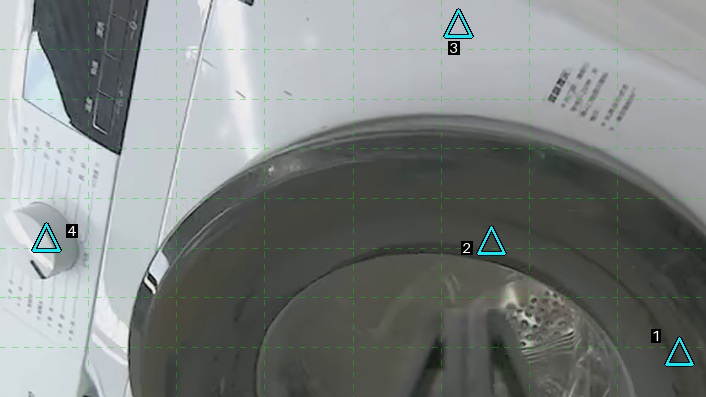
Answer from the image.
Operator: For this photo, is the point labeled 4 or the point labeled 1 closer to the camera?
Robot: The point labeled 1
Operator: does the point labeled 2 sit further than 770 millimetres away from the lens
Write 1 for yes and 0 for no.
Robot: 0
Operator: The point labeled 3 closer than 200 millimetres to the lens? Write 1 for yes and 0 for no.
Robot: 0
